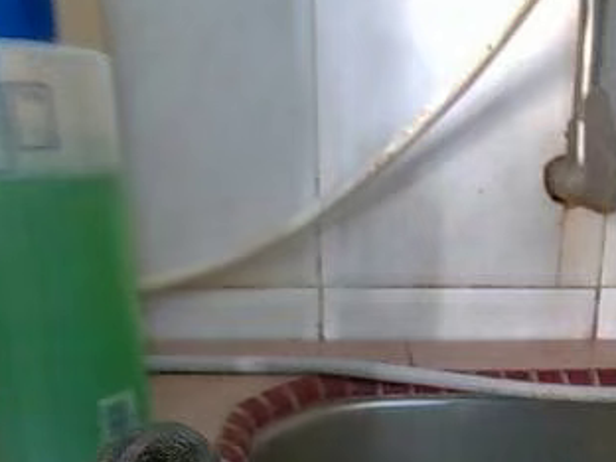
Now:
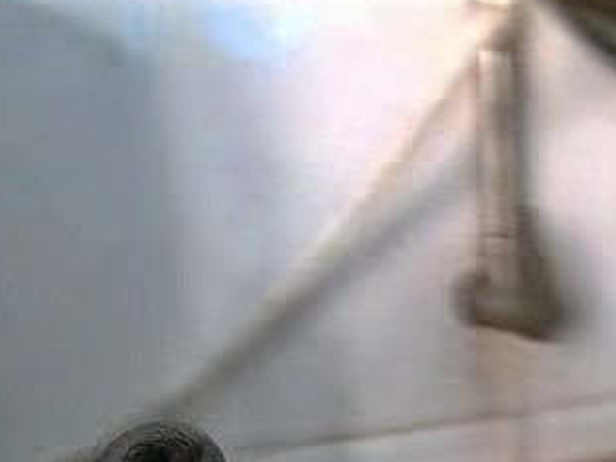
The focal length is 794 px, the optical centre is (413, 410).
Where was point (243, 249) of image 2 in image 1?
[365, 112]
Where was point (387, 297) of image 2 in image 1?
[482, 166]
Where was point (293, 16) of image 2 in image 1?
out of view
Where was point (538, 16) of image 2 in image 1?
out of view
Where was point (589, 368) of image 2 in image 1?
out of view
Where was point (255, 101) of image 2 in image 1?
out of view
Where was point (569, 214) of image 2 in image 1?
out of view
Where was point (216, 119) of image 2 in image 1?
out of view
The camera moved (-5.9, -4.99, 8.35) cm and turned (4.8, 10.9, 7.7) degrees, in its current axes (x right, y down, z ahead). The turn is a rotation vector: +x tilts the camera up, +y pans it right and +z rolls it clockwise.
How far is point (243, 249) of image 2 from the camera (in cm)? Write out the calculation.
Same point in image 1: (365, 112)
Lens distortion: small
Without the rotation = (365, 112) rotated by (-4.8, -10.9, -7.7) degrees = (178, 196)
Shift in x = 178 - 243 = -65 px
Pixels from centre = 178 - 413 = -235 px
Depth = (focal length · move right - pixels from centre · move ahead) / shift = (794 · (-5.9) - (-235) · 8.35) / (-65) = (-4684.6 - (-1962.25)) / (-65) = -2722.35 / (-65) = 41.9 cm
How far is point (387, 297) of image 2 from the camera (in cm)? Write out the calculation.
Same point in image 1: (482, 166)
Lens distortion: small
Without the rotation = (482, 166) rotated by (-4.8, -10.9, -7.7) degrees = (303, 239)
Shift in x = 303 - 387 = -84 px
Pixels from centre = 303 - 413 = -110 px
Depth = (focal length · move right - pixels from centre · move ahead) / shift = (794 · (-5.9) - (-110) · 8.35) / (-84) = (-4684.6 - (-918.5)) / (-84) = -3766.1 / (-84) = 44.8 cm
